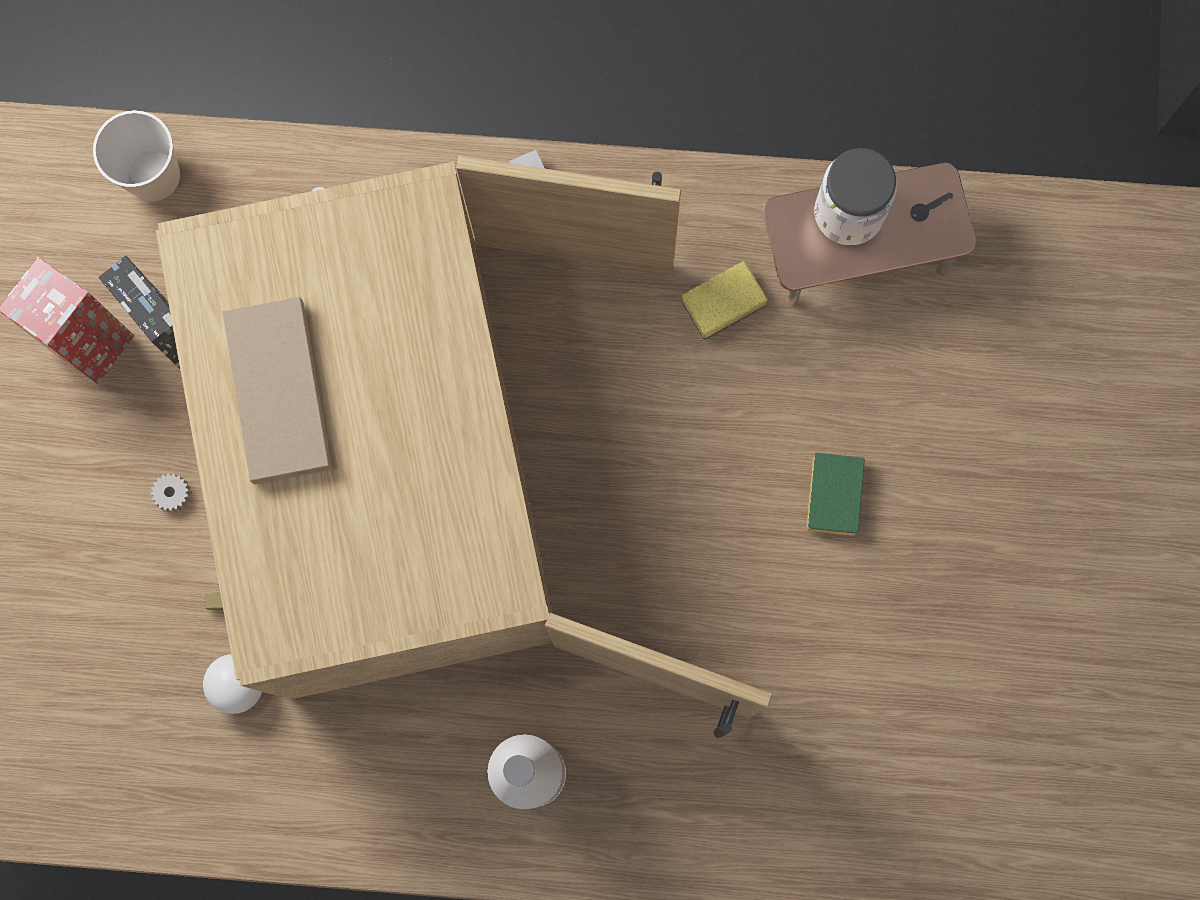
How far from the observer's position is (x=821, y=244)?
2127 millimetres

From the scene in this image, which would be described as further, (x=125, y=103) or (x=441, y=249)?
(x=125, y=103)

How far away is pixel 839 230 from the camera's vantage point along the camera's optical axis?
6.816 feet

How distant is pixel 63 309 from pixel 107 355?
0.16m

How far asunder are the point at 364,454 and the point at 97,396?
1.542 feet

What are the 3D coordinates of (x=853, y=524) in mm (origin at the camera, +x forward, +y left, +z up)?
(2144, -289, -85)

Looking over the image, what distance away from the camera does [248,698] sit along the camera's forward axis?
2.09 meters

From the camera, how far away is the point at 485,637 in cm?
191.5

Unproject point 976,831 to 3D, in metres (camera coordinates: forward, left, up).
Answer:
(2.107, -0.422, -0.428)

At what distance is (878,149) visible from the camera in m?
3.04

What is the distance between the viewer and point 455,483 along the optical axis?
1.90 meters

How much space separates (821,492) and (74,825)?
92.6 centimetres

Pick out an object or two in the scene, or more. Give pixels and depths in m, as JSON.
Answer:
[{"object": "box", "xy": [276, 390], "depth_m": 1.891}, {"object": "gear", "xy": [166, 487], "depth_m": 2.167}]

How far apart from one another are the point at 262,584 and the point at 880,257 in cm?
78.3

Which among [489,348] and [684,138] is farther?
[684,138]

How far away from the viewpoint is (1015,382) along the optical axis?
2.20 m

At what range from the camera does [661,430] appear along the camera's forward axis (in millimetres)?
2192

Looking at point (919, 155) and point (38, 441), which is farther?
point (919, 155)
